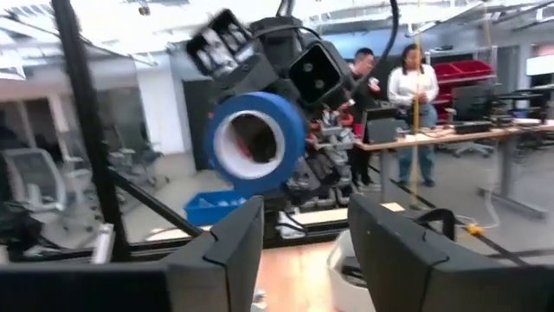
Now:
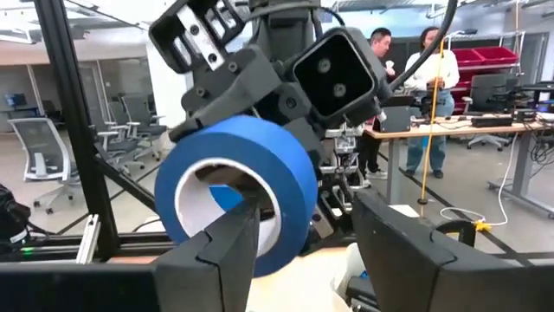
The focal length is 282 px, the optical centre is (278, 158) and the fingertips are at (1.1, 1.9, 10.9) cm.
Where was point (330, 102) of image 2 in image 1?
[314, 93]
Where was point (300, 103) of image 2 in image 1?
[292, 91]
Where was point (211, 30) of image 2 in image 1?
[228, 45]
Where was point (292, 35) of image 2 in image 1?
[282, 49]
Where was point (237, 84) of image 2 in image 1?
[248, 77]
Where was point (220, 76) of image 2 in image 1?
[236, 74]
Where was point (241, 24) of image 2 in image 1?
[249, 41]
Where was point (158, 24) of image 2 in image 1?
[191, 41]
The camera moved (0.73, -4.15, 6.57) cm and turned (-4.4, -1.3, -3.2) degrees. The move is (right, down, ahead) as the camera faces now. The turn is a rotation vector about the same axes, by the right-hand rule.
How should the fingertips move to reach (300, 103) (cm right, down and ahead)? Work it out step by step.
Same point in image 1: (292, 91)
Lens distortion: small
With the camera's turn undone = (292, 91) rotated by (4.4, 1.3, 3.2) degrees = (303, 69)
Disparity in y = 69 − 103 = -34 px
Pixels from centre = 69 − 158 = -89 px
Depth = (focal length × move down − pixels from centre × move ahead) ÷ disparity = (282 × (-4.15) − (-89) × 6.57) ÷ (-34) = (-1170.3 − (-584.73)) ÷ (-34) = -585.57 ÷ (-34) = 17.2 cm
Right of the camera = (x − centre x) × depth ÷ focal length = (300 − 278) × 17.2 ÷ 282 = 1.3 cm
Down from the camera = (y − centre y) × depth ÷ focal length = (103 − 158) × 17.2 ÷ 282 = -3.4 cm
Offset = (right, down, depth) − fingertips = (1.3, -3.4, 17.2) − (1.1, 1.9, 10.9) = (0.2, -5.3, 6.3) cm
Between the fingers? no
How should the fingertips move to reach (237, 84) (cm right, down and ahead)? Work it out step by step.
Same point in image 1: (248, 77)
Lens distortion: small
With the camera's turn undone = (248, 77) rotated by (4.4, 1.3, 3.2) degrees = (259, 52)
Disparity in y = 52 − 84 = -32 px
Pixels from centre = 52 − 158 = -106 px
Depth = (focal length × move down − pixels from centre × move ahead) ÷ disparity = (282 × (-4.15) − (-106) × 6.57) ÷ (-32) = (-1170.3 − (-696.42)) ÷ (-32) = -473.88 ÷ (-32) = 14.8 cm
Right of the camera = (x − centre x) × depth ÷ focal length = (237 − 278) × 14.8 ÷ 282 = -2.2 cm
Down from the camera = (y − centre y) × depth ÷ focal length = (84 − 158) × 14.8 ÷ 282 = -3.9 cm
Offset = (right, down, depth) − fingertips = (-2.2, -3.9, 14.8) − (1.1, 1.9, 10.9) = (-3.3, -5.8, 3.9) cm
Between the fingers? no
